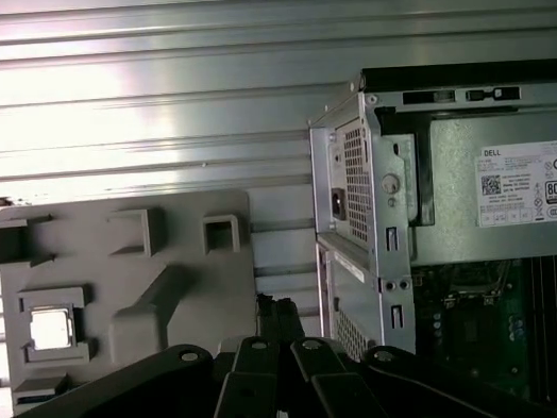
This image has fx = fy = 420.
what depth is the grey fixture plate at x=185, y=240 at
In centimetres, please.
About 36.7 centimetres.
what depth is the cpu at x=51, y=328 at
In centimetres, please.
About 35.0 centimetres.
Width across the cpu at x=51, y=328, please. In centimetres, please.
About 3.4 centimetres.
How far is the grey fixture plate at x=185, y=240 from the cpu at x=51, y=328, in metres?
About 0.132 metres.
